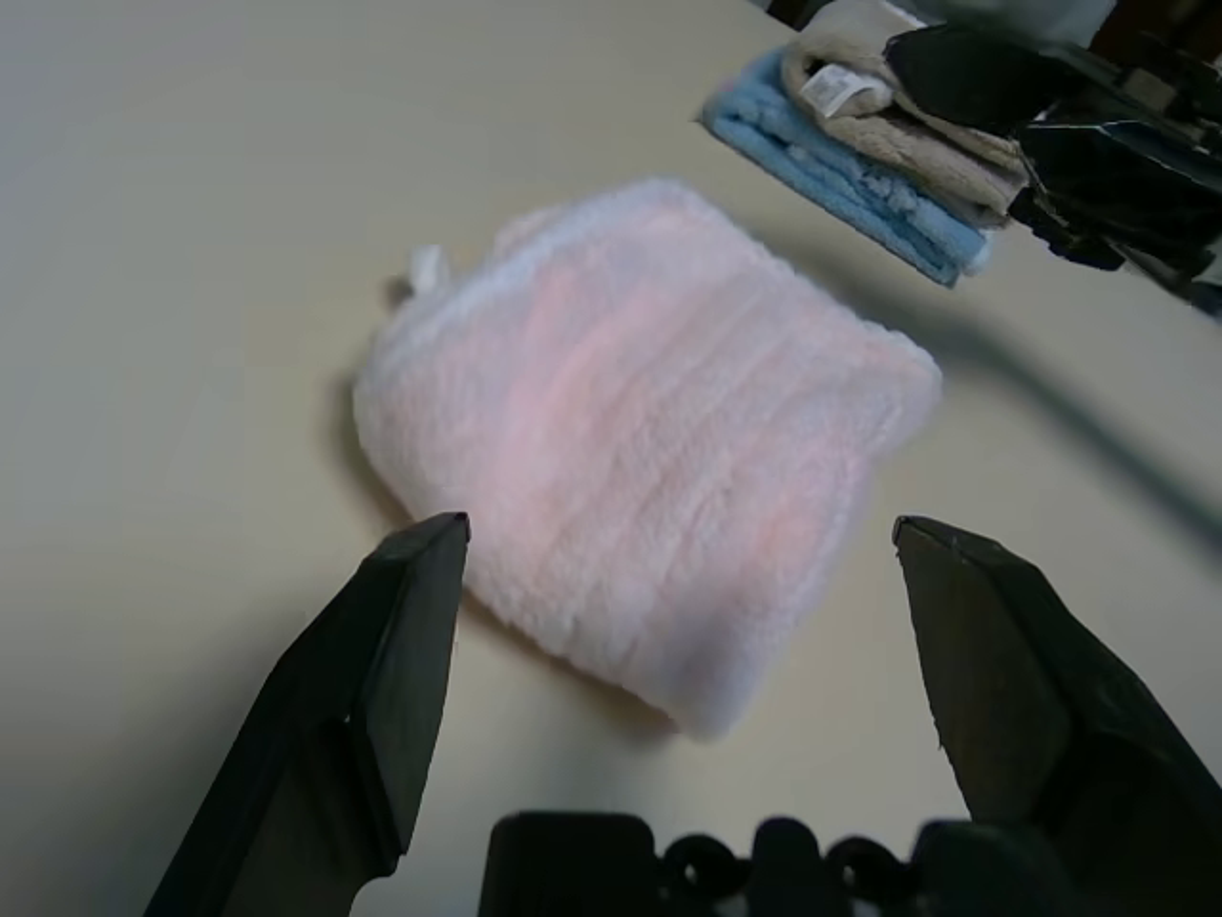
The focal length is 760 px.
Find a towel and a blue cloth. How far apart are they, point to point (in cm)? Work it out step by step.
Towel: at (655, 419), depth ≈ 19.8 cm
Blue cloth: at (749, 115), depth ≈ 41.5 cm
Gap across the image ≈ 19.3 cm
Depth gap = 41.5 − 19.8 = 21.7 cm
Total distance = √(gap across the image² + depth gap²) = √(19.3² + 21.7²) = 29.0 cm
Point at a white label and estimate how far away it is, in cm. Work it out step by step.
Position in the image: (833, 85)
Opposite edges: (807, 100), (867, 74)
Size in the image = √((867 − 807)² + (100 − 74)²) = 65 px
True size ≈ 3.2 cm
Depth = focal length × true size ÷ size in the image = 760 × 3.2 ÷ 65 = 37.4 cm
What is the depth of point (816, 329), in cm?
23.7
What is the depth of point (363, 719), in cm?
7.3
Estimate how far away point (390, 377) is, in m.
0.184
